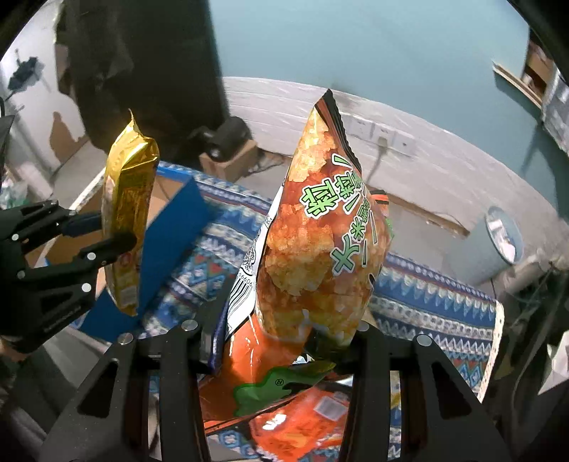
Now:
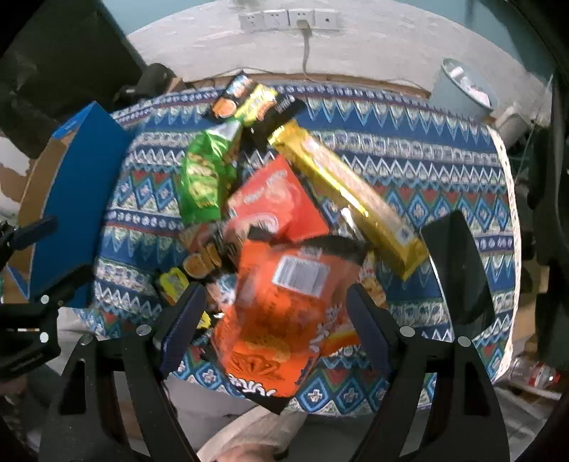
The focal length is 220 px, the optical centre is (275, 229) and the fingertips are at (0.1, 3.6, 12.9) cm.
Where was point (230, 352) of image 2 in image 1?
[269, 436]
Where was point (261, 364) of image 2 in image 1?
[285, 446]
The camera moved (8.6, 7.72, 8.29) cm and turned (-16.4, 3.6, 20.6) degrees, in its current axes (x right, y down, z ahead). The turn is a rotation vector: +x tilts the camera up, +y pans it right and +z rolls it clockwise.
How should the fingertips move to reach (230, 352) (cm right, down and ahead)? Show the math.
Match in image 1: (269, 436)
Lens distortion: too large to triangulate
Depth ≈ 13.8 cm
Right of the camera ≈ -3.2 cm
Down from the camera ≈ 8.8 cm
Offset = (right, down, depth) - fingertips = (-3.2, 8.8, 13.8) - (0.1, 3.6, 12.9) = (-3.3, 5.2, 0.9) cm
Between the fingers? no
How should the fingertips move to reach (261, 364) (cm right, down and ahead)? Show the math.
Match in image 1: (285, 446)
Lens distortion: too large to triangulate
Depth ≈ 13.6 cm
Right of the camera ≈ -1.0 cm
Down from the camera ≈ 9.6 cm
Offset = (right, down, depth) - fingertips = (-1.0, 9.6, 13.6) - (0.1, 3.6, 12.9) = (-1.1, 6.0, 0.7) cm
Between the fingers? no
